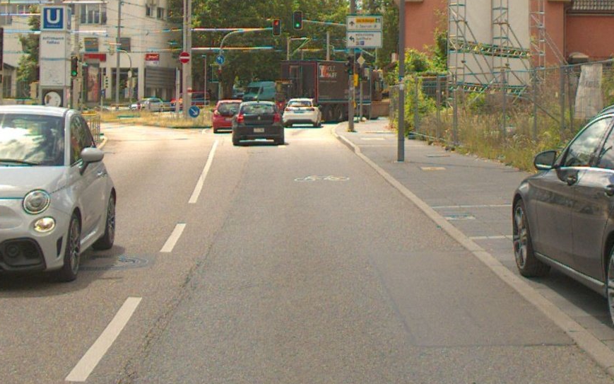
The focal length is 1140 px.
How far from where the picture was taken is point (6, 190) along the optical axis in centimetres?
997

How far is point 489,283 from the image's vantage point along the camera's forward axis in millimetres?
9776

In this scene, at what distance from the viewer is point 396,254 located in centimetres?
1185

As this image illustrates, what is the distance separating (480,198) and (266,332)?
34.5 feet

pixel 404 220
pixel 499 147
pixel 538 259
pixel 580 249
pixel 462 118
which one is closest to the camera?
pixel 580 249

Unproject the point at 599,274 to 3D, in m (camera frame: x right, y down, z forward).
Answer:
(2.08, 0.56, 8.18)

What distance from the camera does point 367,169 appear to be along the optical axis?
26.1m

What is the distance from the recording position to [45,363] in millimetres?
7008

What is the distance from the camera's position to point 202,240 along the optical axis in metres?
13.7

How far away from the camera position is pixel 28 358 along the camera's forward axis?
7093mm

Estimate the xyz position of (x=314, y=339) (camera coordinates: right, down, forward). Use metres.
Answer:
(0.05, 0.92, 7.54)

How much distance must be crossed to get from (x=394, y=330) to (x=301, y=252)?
4.29 metres

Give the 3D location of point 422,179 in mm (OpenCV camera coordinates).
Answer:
(2258, -244, 22427)

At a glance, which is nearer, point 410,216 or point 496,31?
point 410,216

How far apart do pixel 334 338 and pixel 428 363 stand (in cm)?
94

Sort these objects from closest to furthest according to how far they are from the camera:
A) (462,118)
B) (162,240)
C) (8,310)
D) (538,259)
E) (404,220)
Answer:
(8,310)
(538,259)
(162,240)
(404,220)
(462,118)

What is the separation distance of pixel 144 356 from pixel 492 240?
6110mm

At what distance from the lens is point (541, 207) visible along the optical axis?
9.42 meters

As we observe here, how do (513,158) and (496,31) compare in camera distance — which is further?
(496,31)

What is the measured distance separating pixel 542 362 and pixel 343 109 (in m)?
65.8

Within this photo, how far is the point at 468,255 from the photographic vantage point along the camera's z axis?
37.5ft

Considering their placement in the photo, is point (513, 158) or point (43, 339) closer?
point (43, 339)

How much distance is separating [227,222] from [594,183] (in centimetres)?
865
